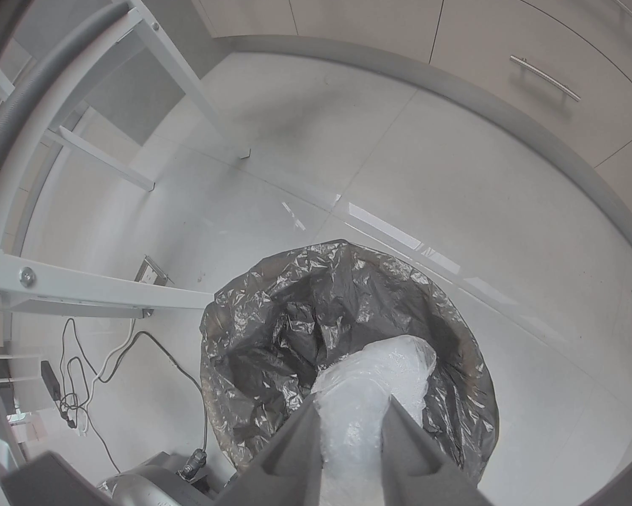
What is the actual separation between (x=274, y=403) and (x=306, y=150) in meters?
0.505

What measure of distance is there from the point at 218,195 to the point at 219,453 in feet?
1.992

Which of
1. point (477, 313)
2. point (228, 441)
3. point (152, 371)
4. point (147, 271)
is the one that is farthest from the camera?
point (147, 271)

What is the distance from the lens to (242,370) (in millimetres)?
175

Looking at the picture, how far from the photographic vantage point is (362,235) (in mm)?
429

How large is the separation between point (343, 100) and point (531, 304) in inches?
26.34

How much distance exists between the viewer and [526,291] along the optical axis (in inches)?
12.83

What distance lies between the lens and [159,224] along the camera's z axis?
560 millimetres

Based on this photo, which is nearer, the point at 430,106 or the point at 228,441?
the point at 228,441

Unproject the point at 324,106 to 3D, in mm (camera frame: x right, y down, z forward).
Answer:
(14, -389, 537)

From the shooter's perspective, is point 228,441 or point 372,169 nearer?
point 228,441

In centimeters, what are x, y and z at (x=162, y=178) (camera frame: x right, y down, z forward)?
(-47.8, -23.7, 60.7)

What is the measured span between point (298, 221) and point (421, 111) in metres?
0.427

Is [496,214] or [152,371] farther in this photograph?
[152,371]

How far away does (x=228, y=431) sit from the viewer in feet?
0.476

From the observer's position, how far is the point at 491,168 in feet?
1.331

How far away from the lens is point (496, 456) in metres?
0.244

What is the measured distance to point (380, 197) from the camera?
441mm

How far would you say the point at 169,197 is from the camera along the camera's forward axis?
575 millimetres

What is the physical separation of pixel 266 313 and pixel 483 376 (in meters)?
0.167

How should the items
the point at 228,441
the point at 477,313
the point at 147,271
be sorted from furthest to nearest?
the point at 147,271
the point at 477,313
the point at 228,441

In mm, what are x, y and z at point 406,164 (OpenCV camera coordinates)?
(194, -199, 448)

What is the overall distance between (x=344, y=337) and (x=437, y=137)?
52.2 cm
